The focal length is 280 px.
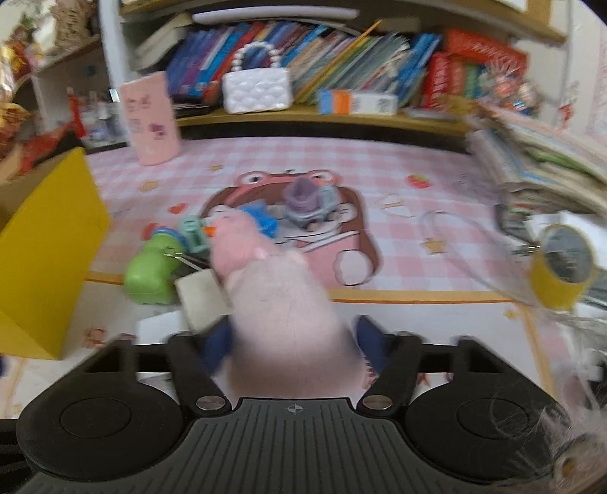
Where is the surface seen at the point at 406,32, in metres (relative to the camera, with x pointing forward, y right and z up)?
(0.422, 0.233, 0.457)

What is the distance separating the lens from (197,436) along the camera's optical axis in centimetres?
4.5

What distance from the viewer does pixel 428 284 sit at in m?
0.240

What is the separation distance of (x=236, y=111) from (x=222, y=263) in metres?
0.393

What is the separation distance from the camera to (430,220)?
0.306 m

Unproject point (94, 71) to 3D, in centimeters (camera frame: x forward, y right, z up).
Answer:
(64.5, -69.4, 63.2)

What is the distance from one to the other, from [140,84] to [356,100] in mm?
379

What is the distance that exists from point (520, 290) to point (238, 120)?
0.531m

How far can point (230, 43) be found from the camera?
17.61 inches

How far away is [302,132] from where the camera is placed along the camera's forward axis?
520 millimetres

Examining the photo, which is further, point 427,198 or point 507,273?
point 427,198

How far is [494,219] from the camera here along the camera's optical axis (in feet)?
1.010

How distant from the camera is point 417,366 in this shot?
0.070 meters

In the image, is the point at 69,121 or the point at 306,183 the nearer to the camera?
the point at 306,183

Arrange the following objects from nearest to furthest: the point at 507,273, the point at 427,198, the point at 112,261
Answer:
the point at 507,273 < the point at 112,261 < the point at 427,198

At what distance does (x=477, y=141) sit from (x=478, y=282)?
0.990ft

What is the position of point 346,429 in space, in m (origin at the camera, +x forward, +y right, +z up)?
(0.049, 0.011, -0.036)

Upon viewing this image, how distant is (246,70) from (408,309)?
19.01 inches

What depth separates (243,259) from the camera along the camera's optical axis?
207mm

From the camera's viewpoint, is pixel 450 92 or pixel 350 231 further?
pixel 450 92

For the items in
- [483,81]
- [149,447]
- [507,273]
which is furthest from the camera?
[483,81]

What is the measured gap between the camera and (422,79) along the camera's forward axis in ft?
1.483

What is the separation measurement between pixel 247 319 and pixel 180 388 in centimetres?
6.1
